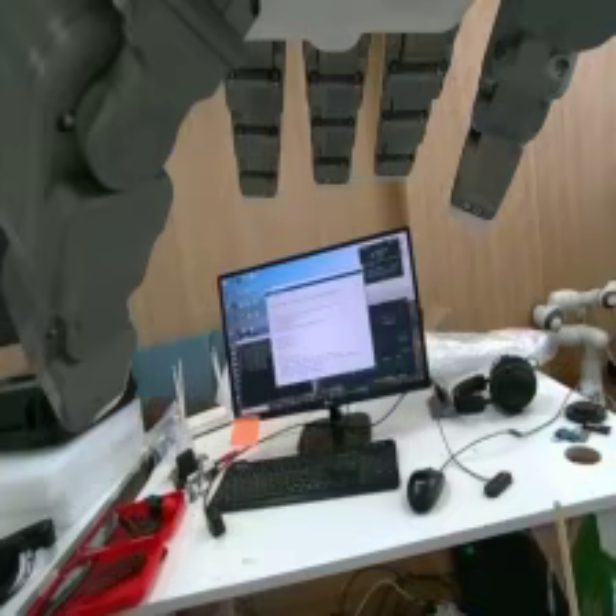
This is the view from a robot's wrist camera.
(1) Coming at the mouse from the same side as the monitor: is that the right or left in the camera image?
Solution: Left.
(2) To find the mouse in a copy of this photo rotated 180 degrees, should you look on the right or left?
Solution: Left.
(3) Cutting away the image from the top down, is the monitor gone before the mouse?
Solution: Yes.
